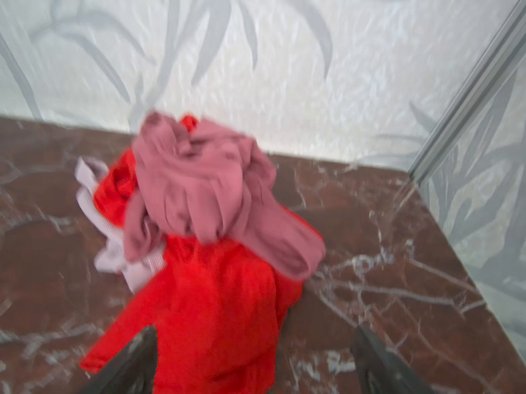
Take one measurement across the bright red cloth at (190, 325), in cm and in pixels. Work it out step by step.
True size ≈ 13.8 cm
Endpoints: (139, 292), (274, 378)
Size in pixels = √((274 - 139)² + (378 - 292)²) = 160 px
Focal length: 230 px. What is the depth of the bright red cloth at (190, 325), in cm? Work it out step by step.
Distance = focal length × true size / size in pixels = 230 × 13.8 / 160 = 19.8 cm
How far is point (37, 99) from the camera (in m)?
0.47
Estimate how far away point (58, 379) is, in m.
0.20
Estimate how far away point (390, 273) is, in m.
0.30
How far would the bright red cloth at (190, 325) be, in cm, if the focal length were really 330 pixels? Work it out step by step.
Distance = focal length × true size / size in pixels = 330 × 13.8 / 160 = 28.5 cm
